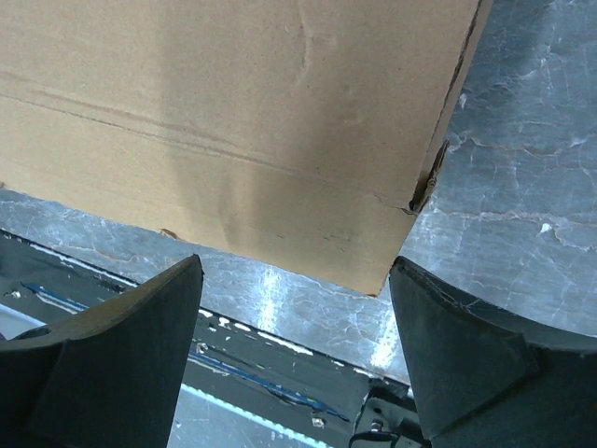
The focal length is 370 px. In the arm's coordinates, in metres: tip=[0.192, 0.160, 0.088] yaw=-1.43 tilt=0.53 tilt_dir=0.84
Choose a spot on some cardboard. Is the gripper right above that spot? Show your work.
Cardboard: pixel (268, 131)
Going straight down, the gripper lands at: (293, 266)
Error right in the picture ~ -0.004 m
Error up in the picture ~ 0.057 m
Picture right, in the arm's axes = (cos(yaw), sin(yaw)) = (cos(-1.43), sin(-1.43)) = (0.140, -0.990)
Picture up, in the arm's axes = (-sin(yaw), cos(yaw)) = (0.990, 0.140)
Move = error right * picture right + error up * picture up = -0.004 * (0.140, -0.990) + 0.057 * (0.990, 0.140) = (0.056, 0.012) m
Goal = tip + move = (0.192, 0.160) + (0.056, 0.012) = (0.248, 0.172) m
Length of the move = sqrt(0.056**2 + 0.012**2) = 0.057 m
Lined up (within 0.02 m)? 0.057 >= 0.02, so no
